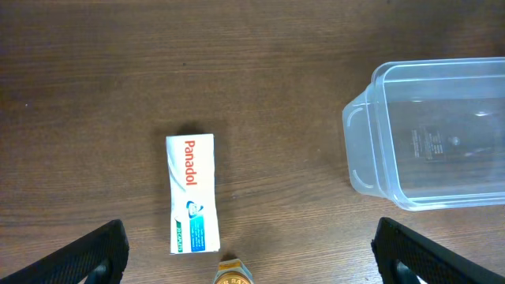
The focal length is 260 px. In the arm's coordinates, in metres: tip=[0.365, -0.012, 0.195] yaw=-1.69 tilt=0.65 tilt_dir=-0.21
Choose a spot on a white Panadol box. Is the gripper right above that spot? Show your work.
White Panadol box: at (192, 193)
Spot straight below the gripper: (239, 204)
Offset right in the picture ≈ -0.049 m
Offset up in the picture ≈ 0.012 m
Picture right, in the arm's axes = (cos(yaw), sin(yaw)) = (cos(-1.69), sin(-1.69)) = (-0.119, -0.993)
Picture up, in the arm's axes = (-sin(yaw), cos(yaw)) = (0.993, -0.119)
Move = offset right × picture right + offset up × picture up = -0.049 × (-0.119, -0.993) + 0.012 × (0.993, -0.119) = (0.018, 0.047) m
Goal = tip + move = (0.365, -0.012) + (0.018, 0.047) = (0.383, 0.035) m
Distance to move = √(0.018² + 0.047²) = 0.050 m
Lined up (within 0.02 m)? 0.050 ≥ 0.02, so no
